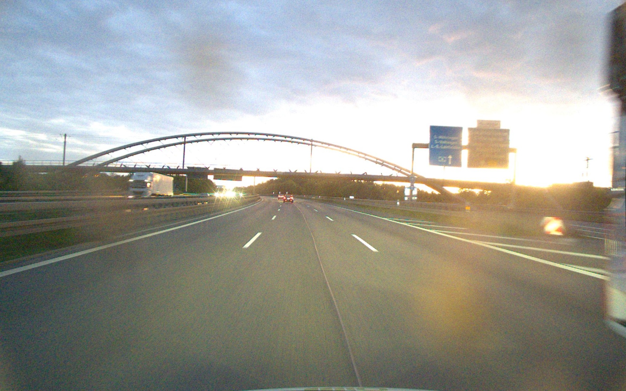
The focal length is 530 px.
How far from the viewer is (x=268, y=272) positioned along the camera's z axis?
1045 cm

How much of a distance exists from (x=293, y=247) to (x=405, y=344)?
10408mm

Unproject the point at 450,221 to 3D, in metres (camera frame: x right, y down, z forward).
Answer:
(7.86, 1.63, 31.24)

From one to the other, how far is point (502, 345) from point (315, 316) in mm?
2322

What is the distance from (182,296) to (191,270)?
2.73 m

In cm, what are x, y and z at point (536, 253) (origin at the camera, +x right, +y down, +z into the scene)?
(603, 160, 1453)

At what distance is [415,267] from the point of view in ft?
37.2

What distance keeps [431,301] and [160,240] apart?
1162 centimetres

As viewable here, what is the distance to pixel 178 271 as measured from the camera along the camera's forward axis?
10.6 m

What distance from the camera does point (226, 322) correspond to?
21.0 feet

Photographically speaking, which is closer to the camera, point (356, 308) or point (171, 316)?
point (171, 316)

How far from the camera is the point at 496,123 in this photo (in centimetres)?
6403

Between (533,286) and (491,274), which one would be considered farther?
(491,274)

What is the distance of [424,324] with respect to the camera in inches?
248

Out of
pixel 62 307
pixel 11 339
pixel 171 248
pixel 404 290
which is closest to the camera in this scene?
pixel 11 339

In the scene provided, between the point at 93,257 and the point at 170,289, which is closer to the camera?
the point at 170,289

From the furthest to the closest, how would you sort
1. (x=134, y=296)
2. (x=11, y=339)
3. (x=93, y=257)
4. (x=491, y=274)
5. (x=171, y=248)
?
(x=171, y=248)
(x=93, y=257)
(x=491, y=274)
(x=134, y=296)
(x=11, y=339)

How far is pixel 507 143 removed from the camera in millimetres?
63812

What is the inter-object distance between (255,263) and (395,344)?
6685mm

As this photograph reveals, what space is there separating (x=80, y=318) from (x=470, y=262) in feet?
28.9

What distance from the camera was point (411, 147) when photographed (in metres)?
64.4

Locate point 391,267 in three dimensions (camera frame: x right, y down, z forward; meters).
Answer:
(1.58, 1.54, 11.39)

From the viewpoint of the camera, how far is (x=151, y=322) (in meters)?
6.27
